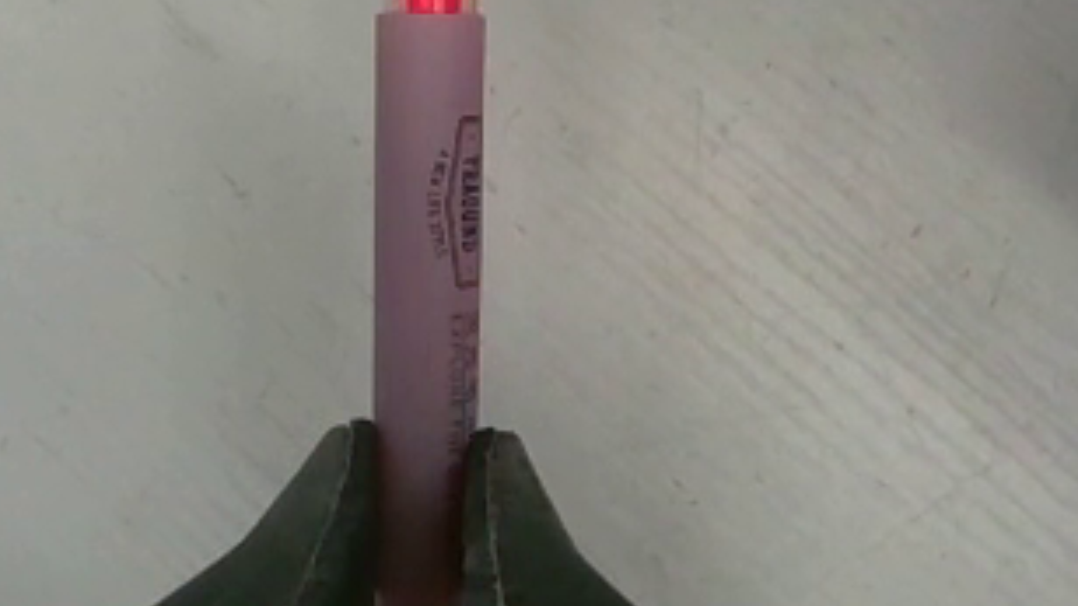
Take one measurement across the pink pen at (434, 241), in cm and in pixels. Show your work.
Real size ≈ 1.0 cm
Opposite edges: (377, 240), (478, 242)
Apparent size = √((478 − 377)² + (242 − 240)²) = 101 px
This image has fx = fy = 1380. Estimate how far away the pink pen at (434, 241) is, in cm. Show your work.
Depth = focal length × real size / apparent size = 1380 × 1.0 / 101 = 13.7 cm
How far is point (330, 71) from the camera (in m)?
0.202
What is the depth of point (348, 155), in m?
0.201
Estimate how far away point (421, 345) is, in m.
0.137
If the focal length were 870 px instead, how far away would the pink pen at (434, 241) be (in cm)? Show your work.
Depth = focal length × real size / apparent size = 870 × 1.0 / 101 = 8.6 cm
